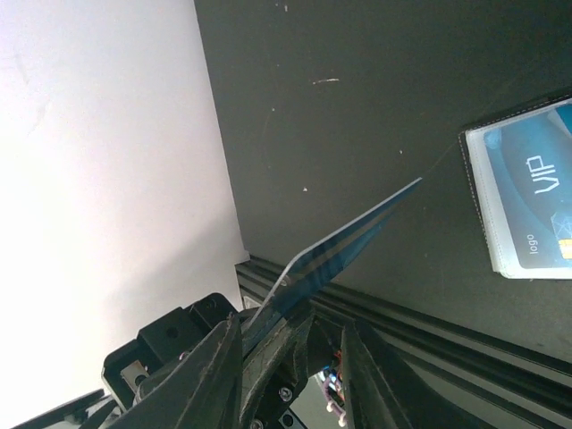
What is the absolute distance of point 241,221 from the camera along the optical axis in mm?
635

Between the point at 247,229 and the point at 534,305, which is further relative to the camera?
the point at 247,229

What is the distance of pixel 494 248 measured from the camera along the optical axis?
22.5cm

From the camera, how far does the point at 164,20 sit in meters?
0.634

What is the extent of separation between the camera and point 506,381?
252 millimetres

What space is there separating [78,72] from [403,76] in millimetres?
544

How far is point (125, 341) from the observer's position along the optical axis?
2.055ft

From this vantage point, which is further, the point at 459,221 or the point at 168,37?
the point at 168,37

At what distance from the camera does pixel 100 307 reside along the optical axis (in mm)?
605

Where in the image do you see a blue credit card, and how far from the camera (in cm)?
(532, 206), 19.8 cm

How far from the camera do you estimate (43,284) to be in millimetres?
562

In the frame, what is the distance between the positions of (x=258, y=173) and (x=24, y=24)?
1.417ft

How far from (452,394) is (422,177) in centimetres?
18.8

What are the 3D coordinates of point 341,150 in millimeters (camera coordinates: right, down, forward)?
(60, -65, 350)

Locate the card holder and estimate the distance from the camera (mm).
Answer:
[475, 191], 234 mm

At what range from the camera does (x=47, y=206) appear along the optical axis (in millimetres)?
561

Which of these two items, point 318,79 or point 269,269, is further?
point 269,269

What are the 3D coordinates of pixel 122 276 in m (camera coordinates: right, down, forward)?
(-0.284, 0.108, 0.620)

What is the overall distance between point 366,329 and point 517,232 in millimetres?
175
